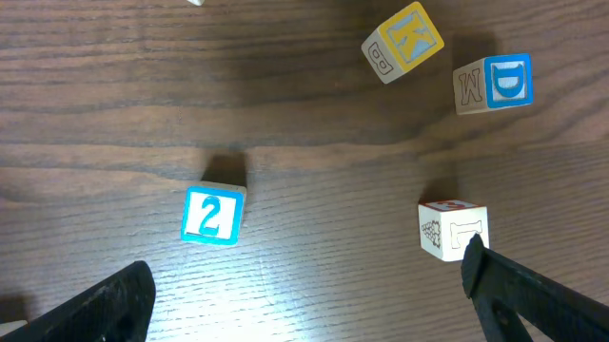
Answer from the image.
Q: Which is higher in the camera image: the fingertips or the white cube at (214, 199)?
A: the white cube at (214, 199)
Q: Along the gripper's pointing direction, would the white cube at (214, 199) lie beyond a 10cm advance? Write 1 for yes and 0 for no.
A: 0
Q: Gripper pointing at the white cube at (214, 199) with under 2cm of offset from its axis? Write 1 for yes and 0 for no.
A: 0
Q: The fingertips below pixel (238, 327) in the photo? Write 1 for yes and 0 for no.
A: 0
